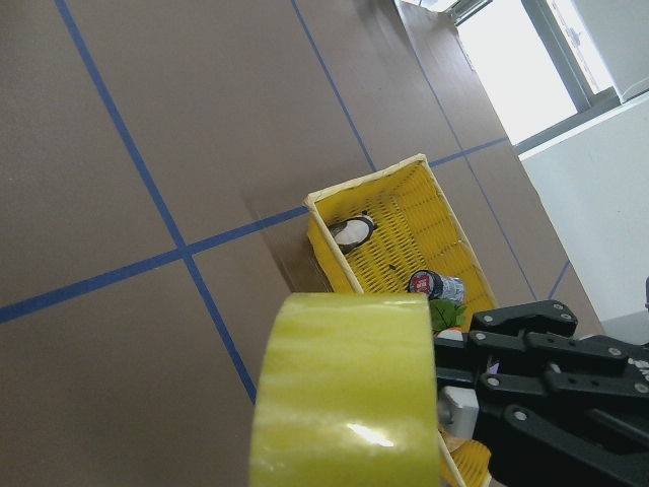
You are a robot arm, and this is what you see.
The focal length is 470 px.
Prompt: If I'm looking through this camera, how far away is the spot at (128, 120)? I need it in metres.
Response: 0.45

Prompt: If I'm looking through this camera, how far away is the spot at (372, 73)? I need it in metres.
Response: 0.87

Prompt: If I'm looking through this camera, how far away is the spot at (346, 278)? I need it in metres.
Response: 0.52

Prompt: If I'm looking through this camera, how far away is the spot at (303, 175)? I need it in metres.
Response: 0.62

Prompt: If I'm looking through this camera, how far away is the spot at (525, 241)? I need it in metres.
Response: 1.15

Prompt: If I'm looking through this camera, how far away is the spot at (242, 447)? I need it in metres.
Response: 0.41

Prompt: how far is it the spot at (303, 175) to the spot at (346, 278)
I need it in metres.
Response: 0.17

Prompt: In the actual world, the spot at (242, 447) is how far from the spot at (474, 84)? I need it in metres.
Response: 1.19

